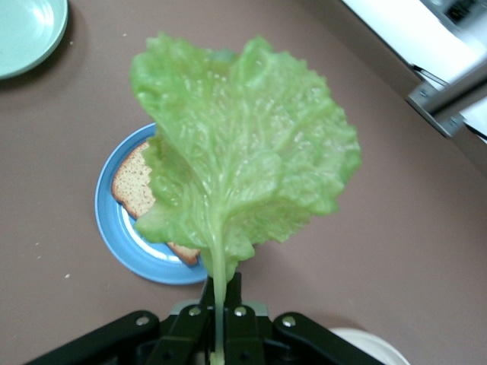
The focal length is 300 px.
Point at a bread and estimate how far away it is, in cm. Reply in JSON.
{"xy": [131, 190], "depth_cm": 35.4}
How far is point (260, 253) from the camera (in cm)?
37.3
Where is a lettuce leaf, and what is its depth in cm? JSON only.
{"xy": [253, 153], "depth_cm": 13.0}
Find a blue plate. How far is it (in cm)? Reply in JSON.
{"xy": [153, 261], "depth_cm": 34.6}
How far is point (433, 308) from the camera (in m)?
0.373
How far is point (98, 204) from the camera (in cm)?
34.9
